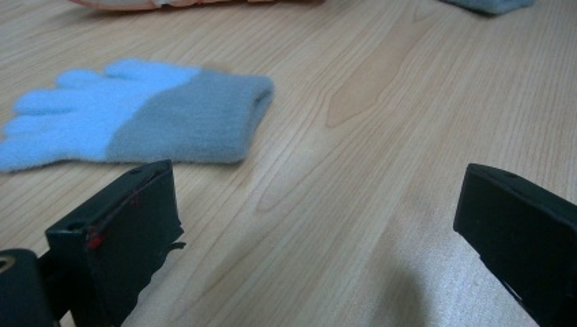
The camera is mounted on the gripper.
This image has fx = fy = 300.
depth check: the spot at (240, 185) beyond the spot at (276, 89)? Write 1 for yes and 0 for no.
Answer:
0
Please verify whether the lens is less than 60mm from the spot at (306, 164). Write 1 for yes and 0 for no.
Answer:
0
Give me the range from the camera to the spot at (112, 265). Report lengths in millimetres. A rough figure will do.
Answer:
62mm
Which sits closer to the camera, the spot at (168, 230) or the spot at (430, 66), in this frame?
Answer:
the spot at (168, 230)
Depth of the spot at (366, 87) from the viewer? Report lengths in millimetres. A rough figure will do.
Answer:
173mm
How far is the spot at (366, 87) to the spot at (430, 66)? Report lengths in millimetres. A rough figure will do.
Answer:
48mm
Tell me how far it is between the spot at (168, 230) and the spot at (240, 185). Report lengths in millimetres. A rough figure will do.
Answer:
54mm
